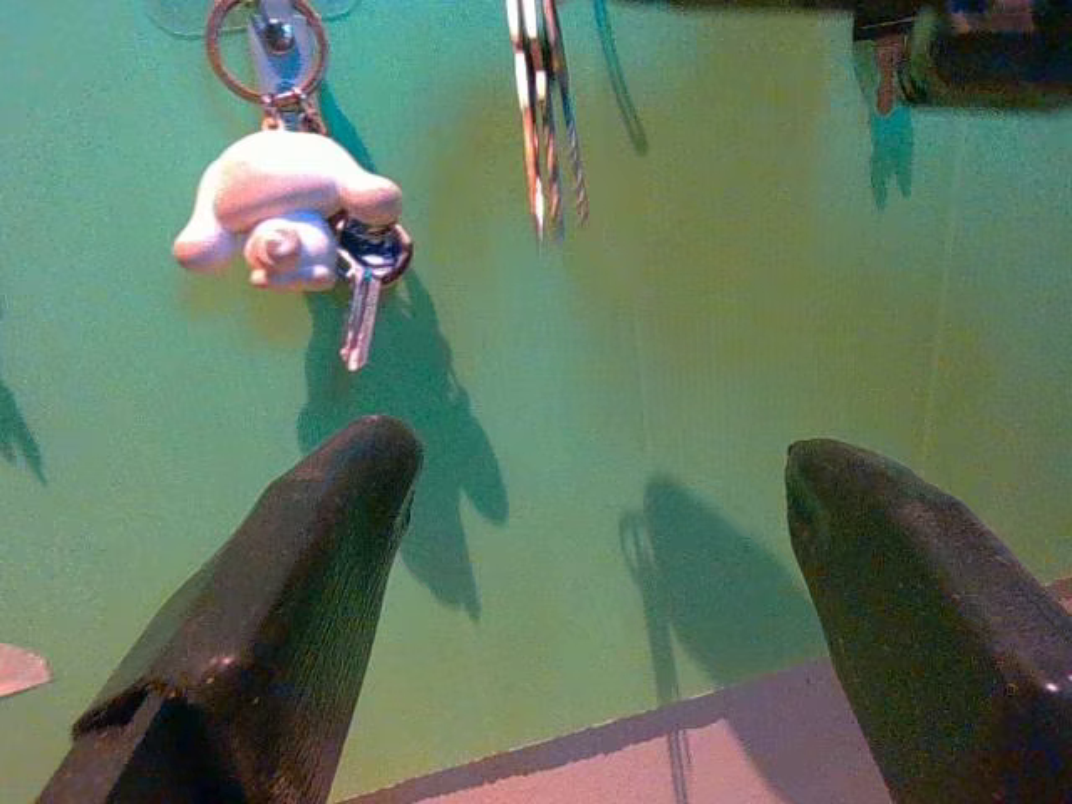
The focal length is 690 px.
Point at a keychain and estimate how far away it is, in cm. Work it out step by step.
Pixel: (285, 200)
Edge pixels: (209, 167), (399, 196)
Size in the image = sqrt((399 - 209)**2 + (196 - 167)**2) = 192 px
True size ~ 3.8 cm
Depth = focal length * true size / size in the image = 690 * 3.8 / 192 = 13.7 cm
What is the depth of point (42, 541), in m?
0.199
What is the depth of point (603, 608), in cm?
26.5
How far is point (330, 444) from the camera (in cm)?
9.4
